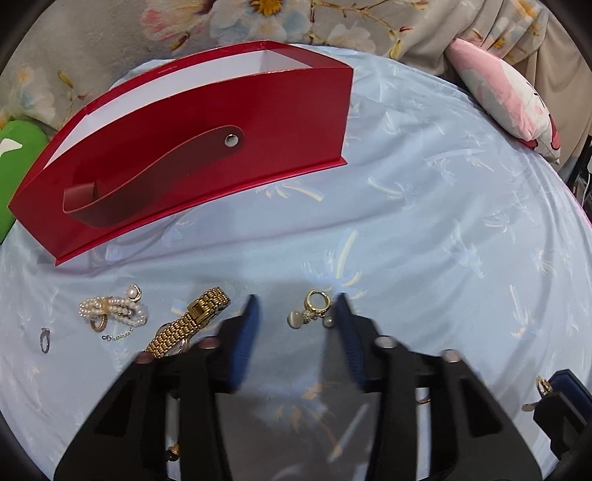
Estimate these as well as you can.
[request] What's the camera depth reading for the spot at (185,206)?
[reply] 17.1 cm
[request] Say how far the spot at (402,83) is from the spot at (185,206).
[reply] 47.7 cm
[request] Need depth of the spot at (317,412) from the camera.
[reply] 9.2 cm
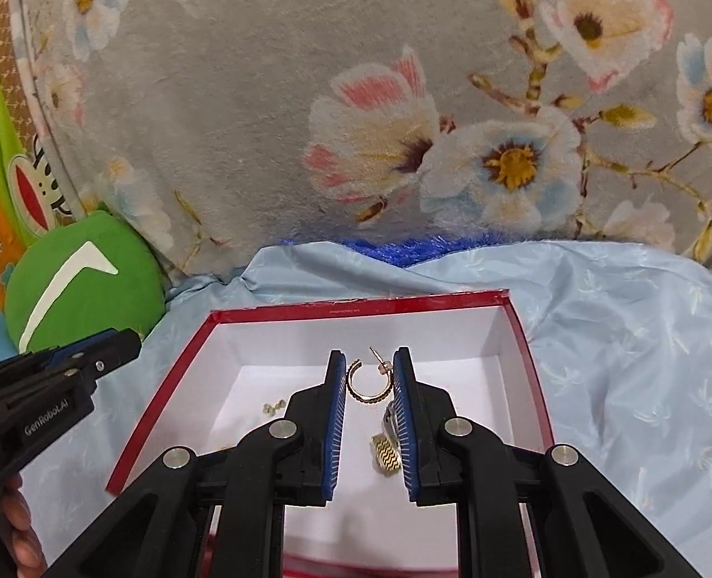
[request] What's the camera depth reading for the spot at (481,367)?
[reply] 35.0 cm
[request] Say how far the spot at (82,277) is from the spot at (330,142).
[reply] 48.5 cm
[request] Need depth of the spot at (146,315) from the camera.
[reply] 53.9 cm
